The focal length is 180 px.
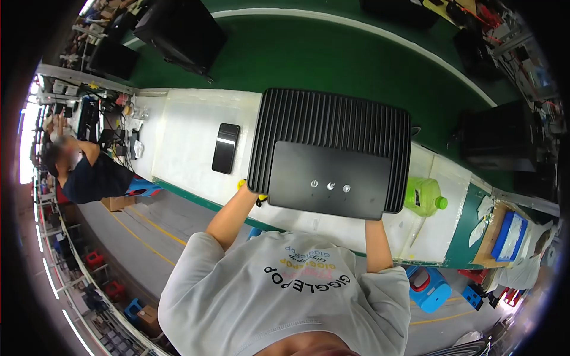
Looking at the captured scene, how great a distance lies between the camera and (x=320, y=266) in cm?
29.2

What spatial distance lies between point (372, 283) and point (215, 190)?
21.30 inches

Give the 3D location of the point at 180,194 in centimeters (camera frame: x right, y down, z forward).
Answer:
(-45.4, 6.2, 63.2)

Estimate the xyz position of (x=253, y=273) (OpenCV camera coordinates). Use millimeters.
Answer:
(-62, 148, 253)

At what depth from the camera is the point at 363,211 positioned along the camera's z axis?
0.195 m

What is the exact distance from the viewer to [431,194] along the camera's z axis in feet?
1.266

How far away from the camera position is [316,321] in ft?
0.539

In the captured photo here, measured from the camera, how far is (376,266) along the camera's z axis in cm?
34.0

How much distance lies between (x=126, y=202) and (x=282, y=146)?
8.822ft

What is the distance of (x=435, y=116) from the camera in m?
0.572

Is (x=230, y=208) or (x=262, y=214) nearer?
(x=230, y=208)

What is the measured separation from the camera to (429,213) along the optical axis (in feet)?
1.280

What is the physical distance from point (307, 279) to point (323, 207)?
0.446ft

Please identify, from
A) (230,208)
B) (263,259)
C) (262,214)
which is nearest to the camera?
(263,259)

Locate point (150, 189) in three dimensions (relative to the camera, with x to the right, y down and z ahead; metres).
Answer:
(-1.450, 0.102, 1.422)

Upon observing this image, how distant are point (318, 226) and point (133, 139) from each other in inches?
37.33

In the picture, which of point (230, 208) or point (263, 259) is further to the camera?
point (230, 208)

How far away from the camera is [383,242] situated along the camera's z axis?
0.334 meters

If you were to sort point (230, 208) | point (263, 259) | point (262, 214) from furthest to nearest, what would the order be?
point (262, 214)
point (230, 208)
point (263, 259)

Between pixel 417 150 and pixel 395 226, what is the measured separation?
0.269 meters

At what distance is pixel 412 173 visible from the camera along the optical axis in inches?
19.80

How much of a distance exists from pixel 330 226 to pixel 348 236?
0.245 ft
